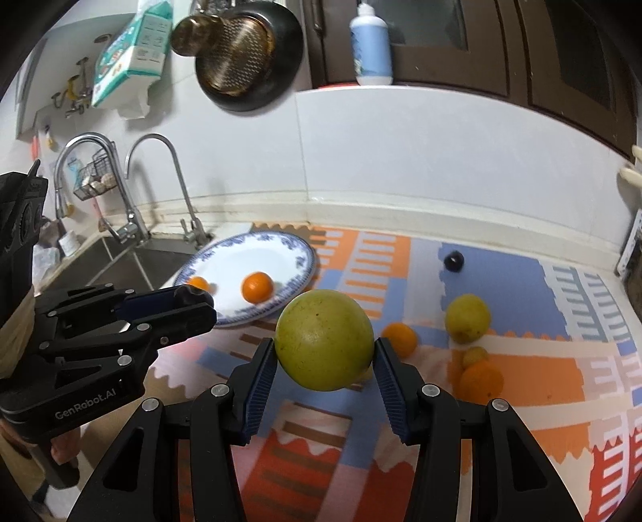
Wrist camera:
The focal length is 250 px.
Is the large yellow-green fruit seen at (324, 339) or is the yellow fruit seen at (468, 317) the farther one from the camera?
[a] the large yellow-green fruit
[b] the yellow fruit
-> b
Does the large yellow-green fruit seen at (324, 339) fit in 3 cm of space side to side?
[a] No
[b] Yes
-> a
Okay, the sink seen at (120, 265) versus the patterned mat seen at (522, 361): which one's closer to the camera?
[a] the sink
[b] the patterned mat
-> b
